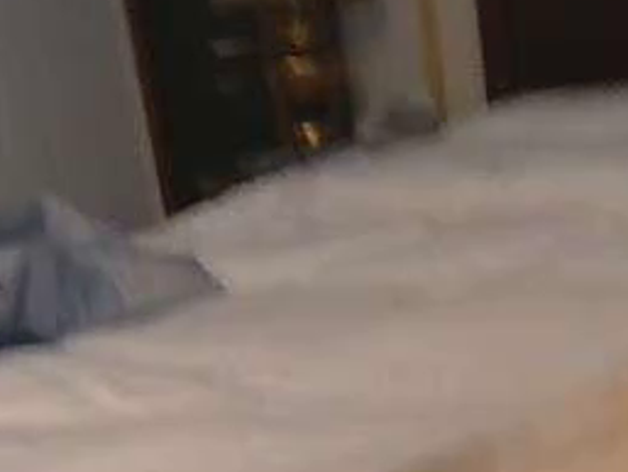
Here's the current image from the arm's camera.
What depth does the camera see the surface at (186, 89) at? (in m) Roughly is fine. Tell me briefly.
3.8 m or so.
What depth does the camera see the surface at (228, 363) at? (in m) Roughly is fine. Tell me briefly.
0.8 m or so.
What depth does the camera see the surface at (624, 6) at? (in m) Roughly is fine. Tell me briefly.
2.2 m or so.
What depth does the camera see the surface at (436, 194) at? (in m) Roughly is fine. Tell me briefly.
1.3 m or so.
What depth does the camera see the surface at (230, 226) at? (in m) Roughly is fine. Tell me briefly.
1.6 m or so.
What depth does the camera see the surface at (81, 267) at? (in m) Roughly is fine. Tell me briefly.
1.0 m or so.
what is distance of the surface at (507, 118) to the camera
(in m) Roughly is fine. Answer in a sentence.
The depth is 2.0 m.
